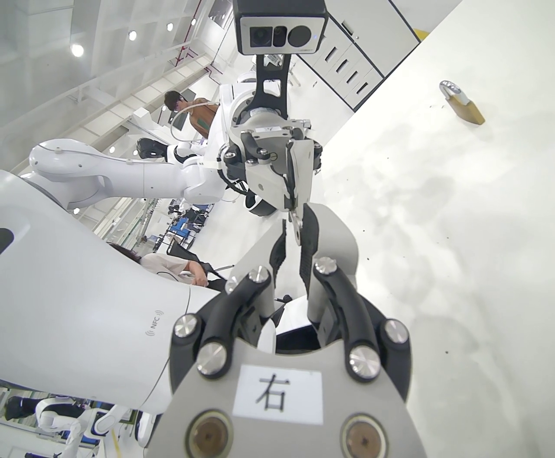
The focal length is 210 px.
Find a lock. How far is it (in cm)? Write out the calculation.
Position in the image: (464, 106)
Edge pixels: (441, 81), (479, 125)
Apparent size = √((479 − 441)² + (125 − 81)²) = 58 px
True size ≈ 6.8 cm
Distance = focal length × true size ÷ apparent size = 210 × 6.8 ÷ 58 = 24.6 cm
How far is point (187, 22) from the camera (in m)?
4.844
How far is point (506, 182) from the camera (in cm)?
18.7
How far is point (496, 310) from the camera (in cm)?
15.5
